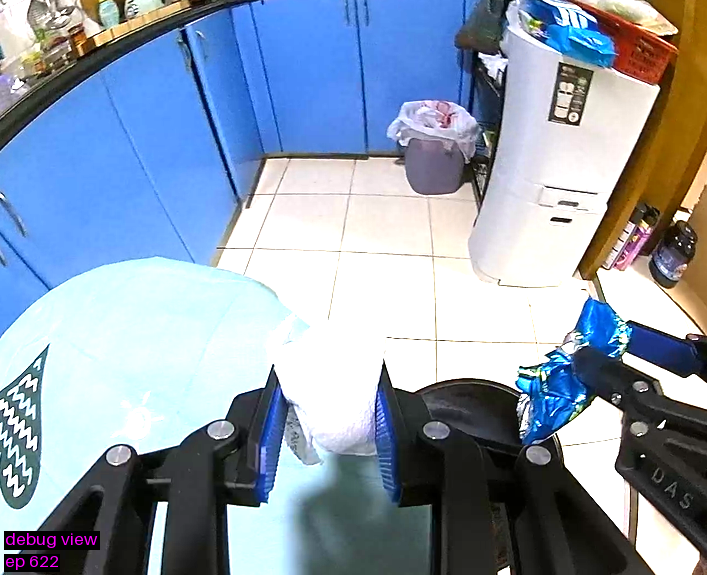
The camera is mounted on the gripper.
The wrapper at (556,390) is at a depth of 18 centimeters.
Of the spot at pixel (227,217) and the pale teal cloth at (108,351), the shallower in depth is the pale teal cloth at (108,351).
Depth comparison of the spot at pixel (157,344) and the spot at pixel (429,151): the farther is the spot at pixel (429,151).
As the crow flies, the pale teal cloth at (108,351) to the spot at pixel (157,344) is 5 centimeters.
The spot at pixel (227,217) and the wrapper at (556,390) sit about 114 centimeters from each other.
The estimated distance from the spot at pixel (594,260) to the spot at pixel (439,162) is 62 centimeters.
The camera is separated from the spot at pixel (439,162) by 110 centimeters.
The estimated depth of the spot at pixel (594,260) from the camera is 89 centimeters.
